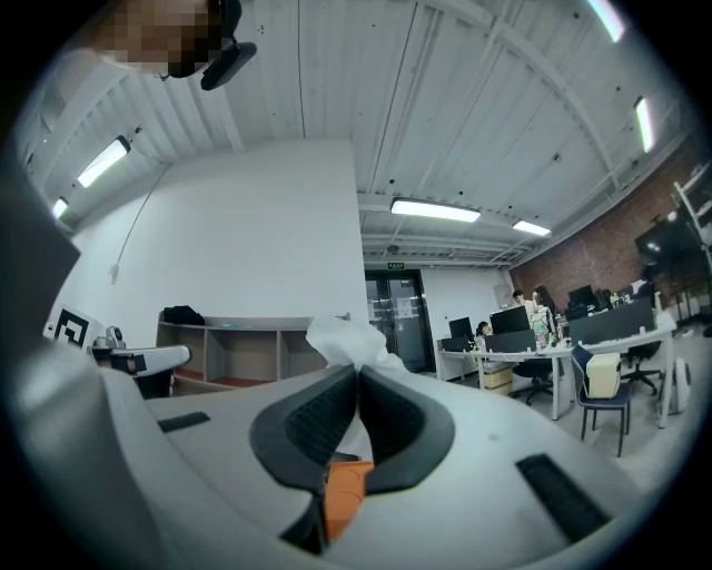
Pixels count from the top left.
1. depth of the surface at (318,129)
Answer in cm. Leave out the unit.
117.8
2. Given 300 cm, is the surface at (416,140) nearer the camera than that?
yes
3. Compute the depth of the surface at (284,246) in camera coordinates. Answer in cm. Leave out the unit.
80.7
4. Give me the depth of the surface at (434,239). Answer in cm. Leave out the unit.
274.5
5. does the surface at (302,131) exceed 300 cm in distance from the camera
no
